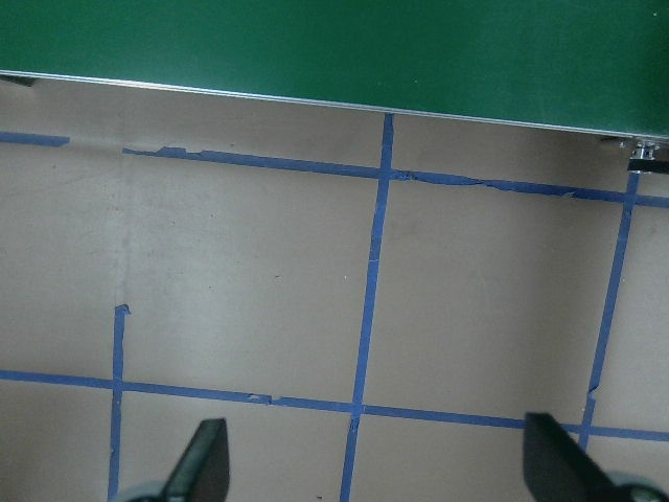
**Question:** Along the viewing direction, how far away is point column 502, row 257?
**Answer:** I'd say 47.7 cm.

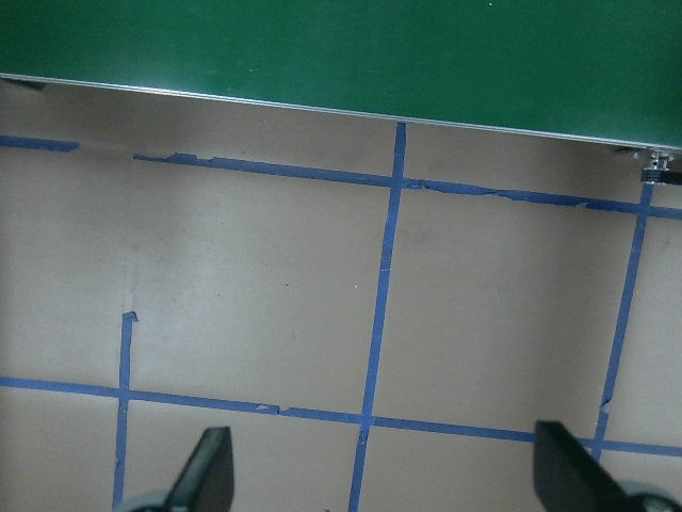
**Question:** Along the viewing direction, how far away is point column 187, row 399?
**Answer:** I'd say 50.0 cm.

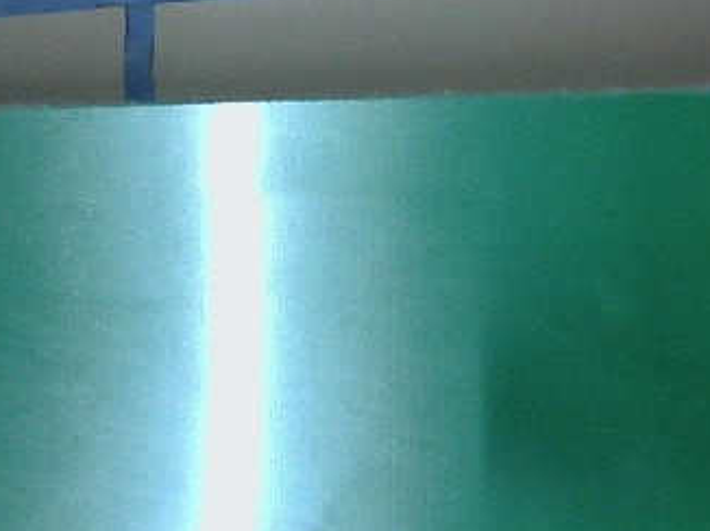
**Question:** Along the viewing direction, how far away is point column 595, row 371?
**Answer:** I'd say 17.4 cm.

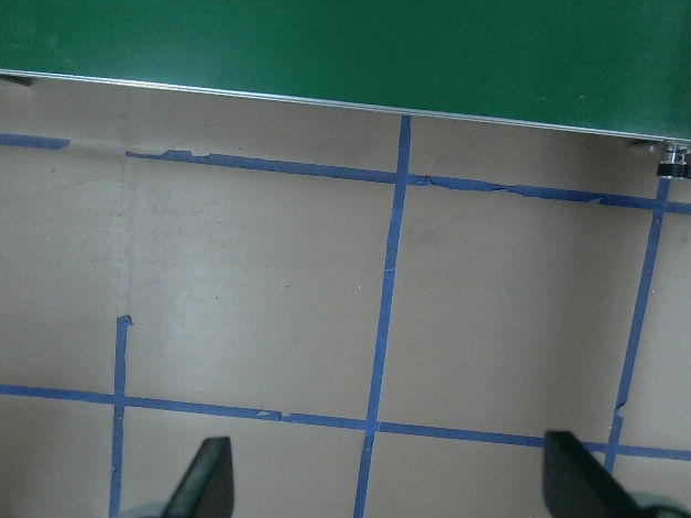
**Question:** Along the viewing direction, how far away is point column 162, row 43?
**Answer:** I'd say 37.7 cm.

